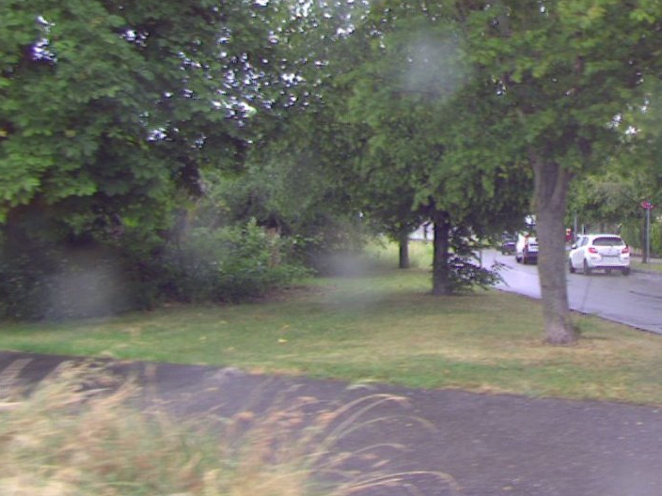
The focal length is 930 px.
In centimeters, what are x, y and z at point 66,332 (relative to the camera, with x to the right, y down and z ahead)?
(-351, 109, 1305)

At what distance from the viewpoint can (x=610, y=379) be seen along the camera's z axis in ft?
26.9

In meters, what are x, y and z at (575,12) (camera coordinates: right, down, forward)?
(2.00, -1.86, 7.36)

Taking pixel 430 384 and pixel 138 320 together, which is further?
pixel 138 320

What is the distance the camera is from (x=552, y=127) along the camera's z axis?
8.93 meters

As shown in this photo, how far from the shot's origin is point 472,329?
1225 cm

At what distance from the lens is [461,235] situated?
1961 centimetres

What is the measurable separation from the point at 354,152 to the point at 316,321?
483 centimetres

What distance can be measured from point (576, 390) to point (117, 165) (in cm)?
854

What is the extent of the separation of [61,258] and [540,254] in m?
8.40

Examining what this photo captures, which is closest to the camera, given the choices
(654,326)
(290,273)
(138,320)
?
(654,326)

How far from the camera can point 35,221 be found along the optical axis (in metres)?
14.6

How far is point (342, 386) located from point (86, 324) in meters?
7.04

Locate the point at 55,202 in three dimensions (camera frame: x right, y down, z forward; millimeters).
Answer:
(-3959, -654, 14140)

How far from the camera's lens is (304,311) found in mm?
16145

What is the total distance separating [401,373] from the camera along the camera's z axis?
8.56 m

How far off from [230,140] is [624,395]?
1111 cm

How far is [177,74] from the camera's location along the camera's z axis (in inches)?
602

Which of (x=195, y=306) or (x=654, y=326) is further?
(x=195, y=306)

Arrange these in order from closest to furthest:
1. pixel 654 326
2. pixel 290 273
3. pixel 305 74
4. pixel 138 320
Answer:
pixel 654 326, pixel 138 320, pixel 305 74, pixel 290 273

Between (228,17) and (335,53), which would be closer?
(228,17)

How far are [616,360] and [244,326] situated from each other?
20.7 ft

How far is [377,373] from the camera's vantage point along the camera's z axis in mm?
8751
